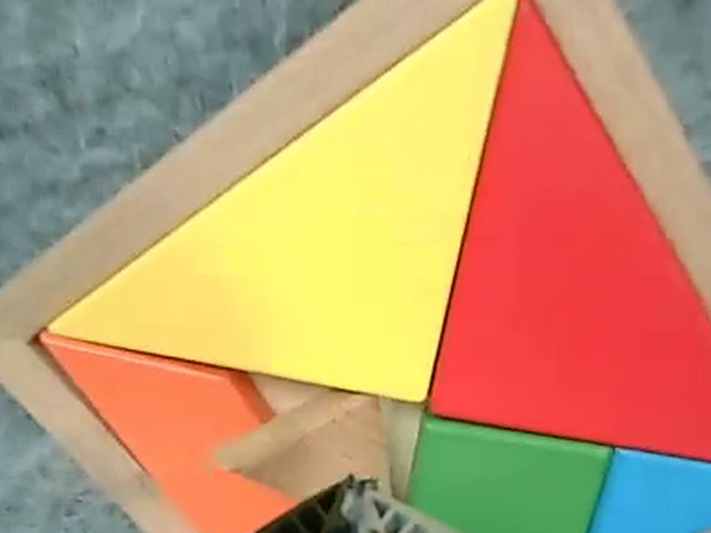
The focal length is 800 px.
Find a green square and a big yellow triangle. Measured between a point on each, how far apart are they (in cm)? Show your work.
Green square: at (510, 498), depth: about 15.2 cm
Big yellow triangle: at (334, 229), depth: about 13.2 cm
Gap in the image plane: about 5.7 cm
Depth gap = 15.2 - 13.2 = 2.0 cm
Total distance = sqrt(gap in the image plane^2 + depth gap^2) = sqrt(5.7^2 + 2.0^2) = 6.0 cm
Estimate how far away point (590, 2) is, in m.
0.117
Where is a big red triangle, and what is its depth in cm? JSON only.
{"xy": [581, 302], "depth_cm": 13.5}
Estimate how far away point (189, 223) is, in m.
0.132
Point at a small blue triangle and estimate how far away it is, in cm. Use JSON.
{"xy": [670, 505], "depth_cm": 15.1}
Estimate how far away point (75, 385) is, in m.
0.148
